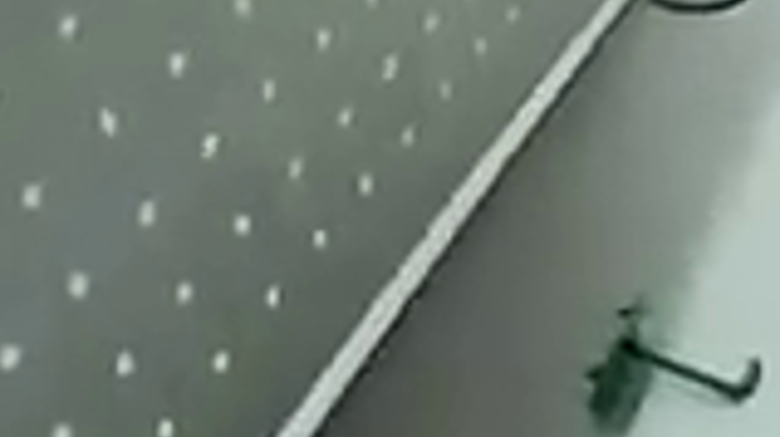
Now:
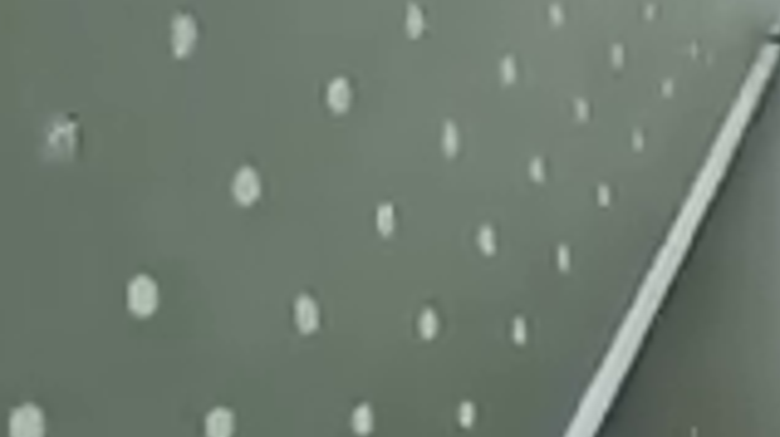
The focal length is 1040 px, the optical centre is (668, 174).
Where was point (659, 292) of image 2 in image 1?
[492, 177]
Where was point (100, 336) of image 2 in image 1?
[72, 148]
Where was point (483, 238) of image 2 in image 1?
[339, 115]
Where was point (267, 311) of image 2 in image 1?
[178, 146]
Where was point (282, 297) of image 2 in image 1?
[189, 137]
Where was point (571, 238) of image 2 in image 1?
[413, 124]
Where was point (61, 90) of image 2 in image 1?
out of view
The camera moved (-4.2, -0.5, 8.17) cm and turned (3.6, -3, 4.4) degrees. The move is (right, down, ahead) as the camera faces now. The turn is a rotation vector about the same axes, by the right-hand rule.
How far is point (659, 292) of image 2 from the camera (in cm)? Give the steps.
In image 1: (492, 177)
Lens distortion: small
With the camera's turn undone = (492, 177) rotated by (-3.6, 3, -4.4) degrees = (550, 253)
Disparity in x = 550 - 659 = -109 px
Pixels from centre = 550 - 668 = -118 px
Depth = (focal length * move right - pixels from centre * move ahead) / disparity = (1040 * (-4.2) - (-118) * 8.17) / (-109) = (-4368 - (-964.06)) / (-109) = -3403.94 / (-109) = 31.2 cm
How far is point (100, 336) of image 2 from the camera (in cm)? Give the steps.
In image 1: (72, 148)
Lens distortion: too large to triangulate
Estimated depth ≈ 12.2 cm
